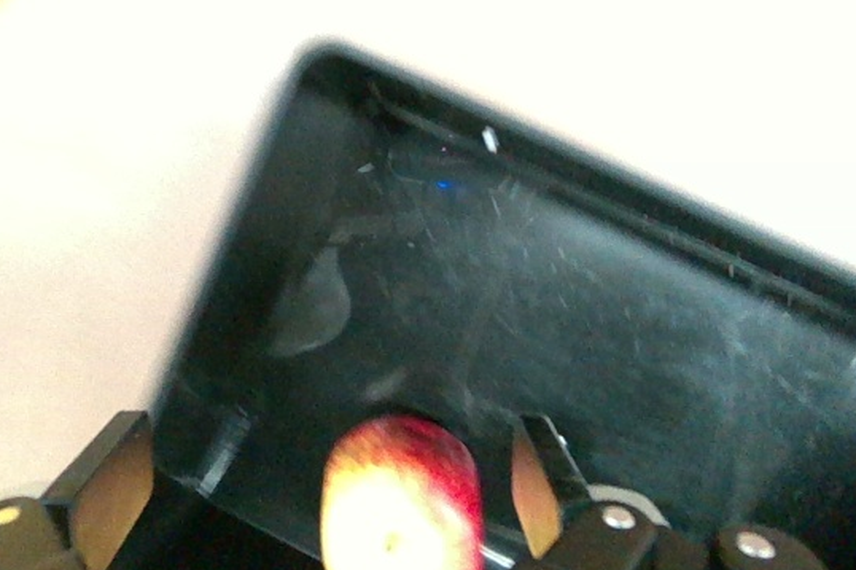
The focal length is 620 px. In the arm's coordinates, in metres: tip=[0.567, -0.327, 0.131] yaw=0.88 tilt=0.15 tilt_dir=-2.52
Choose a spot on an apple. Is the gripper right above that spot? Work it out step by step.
Apple: at (403, 507)
Spot straight below the gripper: (388, 330)
Error right in the image ≈ 0.012 m
Error up in the image ≈ -0.050 m
Image right, in the arm's axes = (cos(yaw), sin(yaw)) = (cos(0.88), sin(0.88)) = (0.637, 0.771)
Image up, in the arm's axes = (-sin(yaw), cos(yaw)) = (-0.771, 0.637)
Move = error right * image right + error up * image up = 0.012 * (0.637, 0.771) + (-0.050) * (-0.771, 0.637) = (0.046, -0.023) m
Goal = tip + move = (0.567, -0.327) + (0.046, -0.023) = (0.613, -0.350) m
Distance to move = sqrt(0.046^2 + (-0.023)^2) = 0.051 m
Lined up (within 0.02 m)? 0.051 >= 0.02, so no
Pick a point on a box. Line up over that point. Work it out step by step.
Box: at (571, 301)
Spot straight below the gripper: (388, 330)
Error right in the image ≈ 0.084 m
Error up in the image ≈ 0.014 m
Image right, in the arm's axes = (cos(yaw), sin(yaw)) = (cos(0.88), sin(0.88)) = (0.637, 0.771)
Image up, in the arm's axes = (-sin(yaw), cos(yaw)) = (-0.771, 0.637)
Move = error right * image right + error up * image up = 0.084 * (0.637, 0.771) + 0.014 * (-0.771, 0.637) = (0.043, 0.074) m
Goal = tip + move = (0.567, -0.327) + (0.043, 0.074) = (0.610, -0.253) m
Distance to move = sqrt(0.043^2 + 0.074^2) = 0.086 m
Lined up to begin with (within 0.02 m)? 0.086 >= 0.02, so no
